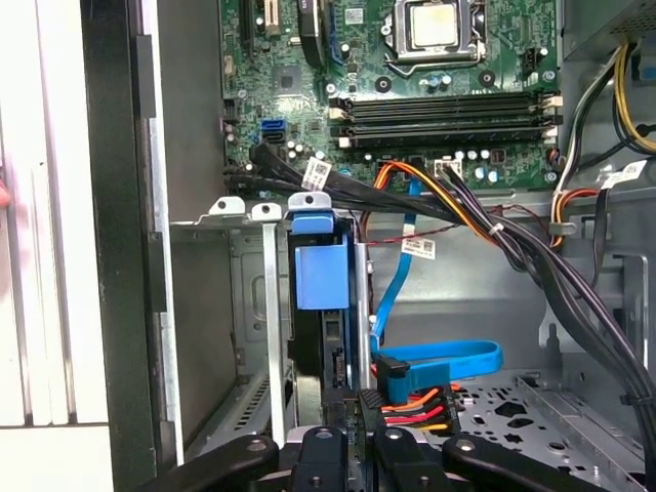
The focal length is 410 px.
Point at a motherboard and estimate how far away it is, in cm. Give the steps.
Location: (354, 84)
Edges: (223, 94), (558, 94)
Apparent size = 558 - 223 = 335 px
Actual size ≈ 24.0 cm
Depth = focal length · actual size / apparent size = 410 · 24.0 / 335 = 29.4 cm
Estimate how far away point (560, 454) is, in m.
0.216
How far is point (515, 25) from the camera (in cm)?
29.1
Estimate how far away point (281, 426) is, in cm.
17.5
